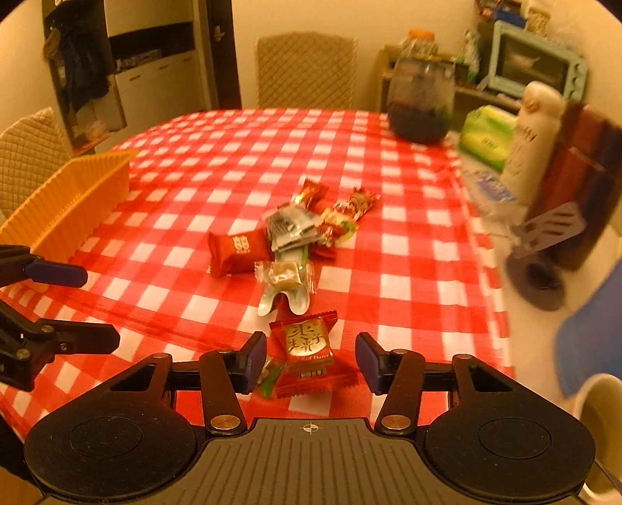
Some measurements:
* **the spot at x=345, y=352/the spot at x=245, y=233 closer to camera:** the spot at x=345, y=352
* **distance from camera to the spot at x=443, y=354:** 204 mm
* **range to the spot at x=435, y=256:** 277 mm
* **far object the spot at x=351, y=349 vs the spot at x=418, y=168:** the spot at x=418, y=168
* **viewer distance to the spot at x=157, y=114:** 2172 mm
